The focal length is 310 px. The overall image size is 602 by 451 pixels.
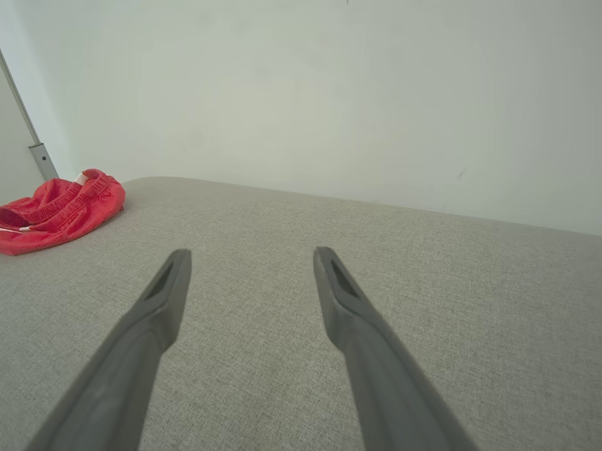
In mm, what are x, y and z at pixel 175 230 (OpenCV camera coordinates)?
(-148, 5, 351)

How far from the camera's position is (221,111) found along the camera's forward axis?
2.104ft

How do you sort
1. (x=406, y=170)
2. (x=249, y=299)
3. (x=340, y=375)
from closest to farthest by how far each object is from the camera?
(x=340, y=375)
(x=249, y=299)
(x=406, y=170)

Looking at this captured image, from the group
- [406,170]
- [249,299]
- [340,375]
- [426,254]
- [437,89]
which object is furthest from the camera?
[406,170]

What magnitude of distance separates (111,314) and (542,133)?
0.555 metres

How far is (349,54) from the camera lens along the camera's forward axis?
1.652ft

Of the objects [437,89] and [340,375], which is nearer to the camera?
[340,375]

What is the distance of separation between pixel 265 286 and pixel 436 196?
390 mm

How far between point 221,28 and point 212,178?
0.300m

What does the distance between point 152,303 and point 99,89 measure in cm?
92.9

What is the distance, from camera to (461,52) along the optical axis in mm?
447

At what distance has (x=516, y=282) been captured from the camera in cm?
24.5

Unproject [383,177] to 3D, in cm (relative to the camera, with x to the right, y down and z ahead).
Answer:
(14.0, -8.2, 55.9)

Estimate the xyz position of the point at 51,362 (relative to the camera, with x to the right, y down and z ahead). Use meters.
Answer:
(-0.188, 0.103, 0.201)

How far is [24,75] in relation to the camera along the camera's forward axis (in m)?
0.840

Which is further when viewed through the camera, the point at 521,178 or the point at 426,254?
the point at 521,178

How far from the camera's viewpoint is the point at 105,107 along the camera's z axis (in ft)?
2.602

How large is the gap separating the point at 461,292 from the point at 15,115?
1.200 meters

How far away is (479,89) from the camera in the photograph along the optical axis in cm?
45.6

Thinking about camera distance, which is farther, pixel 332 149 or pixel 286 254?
pixel 332 149

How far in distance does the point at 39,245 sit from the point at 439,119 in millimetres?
572

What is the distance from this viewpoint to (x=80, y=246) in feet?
1.107

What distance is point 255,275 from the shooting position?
26.5 centimetres
